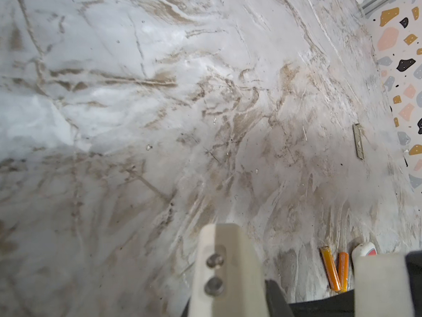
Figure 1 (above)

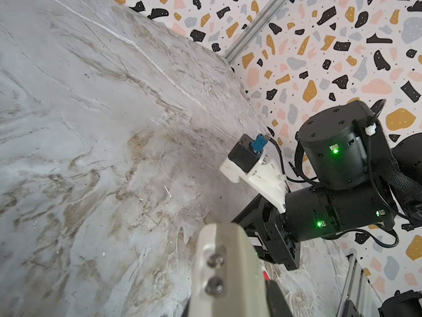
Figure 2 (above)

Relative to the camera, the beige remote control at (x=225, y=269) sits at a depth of 6.8cm.
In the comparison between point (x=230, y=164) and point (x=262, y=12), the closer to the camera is point (x=230, y=164).
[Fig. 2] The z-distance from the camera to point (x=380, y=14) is 61.6cm.
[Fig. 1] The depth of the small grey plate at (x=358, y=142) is 39.8cm.
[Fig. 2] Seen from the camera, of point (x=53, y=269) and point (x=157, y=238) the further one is point (x=157, y=238).
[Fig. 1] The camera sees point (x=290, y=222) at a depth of 23.5cm.
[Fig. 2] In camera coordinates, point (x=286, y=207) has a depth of 28.1cm.
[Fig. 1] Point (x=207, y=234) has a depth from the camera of 7.9cm.
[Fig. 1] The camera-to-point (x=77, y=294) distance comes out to 12.4cm.
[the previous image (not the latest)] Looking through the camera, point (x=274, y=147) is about 24.7cm away.
